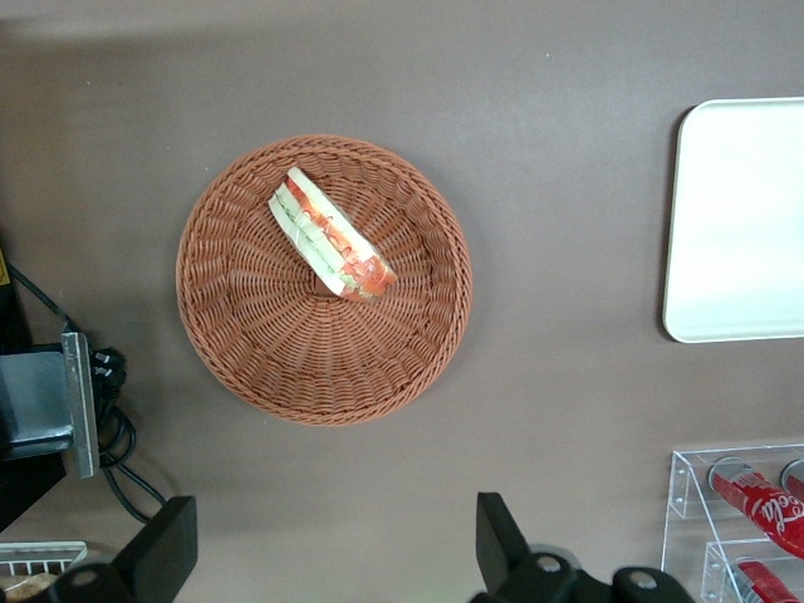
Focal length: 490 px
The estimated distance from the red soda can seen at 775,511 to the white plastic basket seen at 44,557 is 83.0 cm.
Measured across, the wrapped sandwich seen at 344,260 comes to 5.1 cm.
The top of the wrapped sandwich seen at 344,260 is 12.7 cm above the table.
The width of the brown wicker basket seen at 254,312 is 28.8 cm.
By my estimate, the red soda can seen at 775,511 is 51.9 cm from the camera.
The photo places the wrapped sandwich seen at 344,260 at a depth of 41.1 cm.
